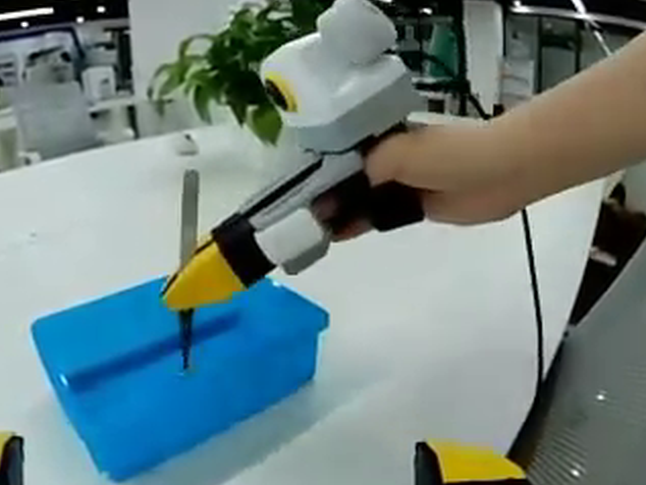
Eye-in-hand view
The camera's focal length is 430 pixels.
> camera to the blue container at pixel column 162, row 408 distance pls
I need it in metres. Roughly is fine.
0.20 metres
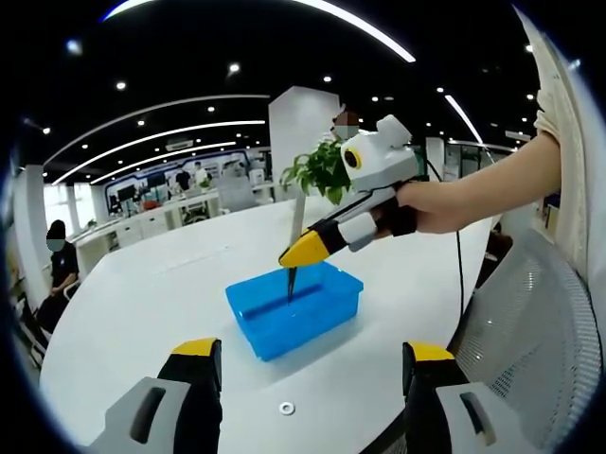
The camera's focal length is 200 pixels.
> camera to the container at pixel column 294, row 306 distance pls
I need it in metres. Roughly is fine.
0.31 metres
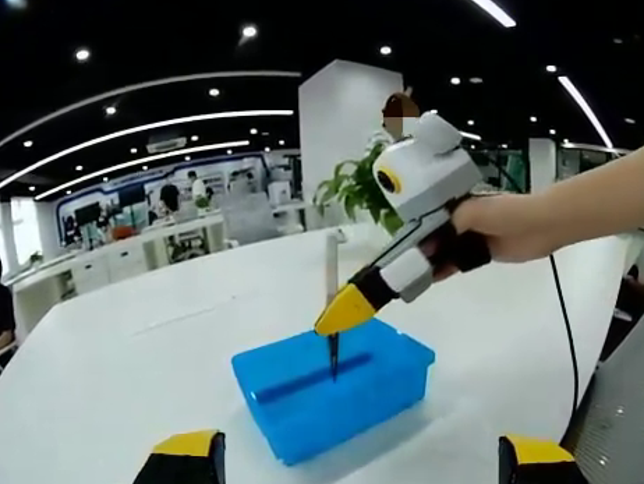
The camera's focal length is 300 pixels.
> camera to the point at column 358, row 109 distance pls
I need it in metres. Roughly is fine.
3.02 metres
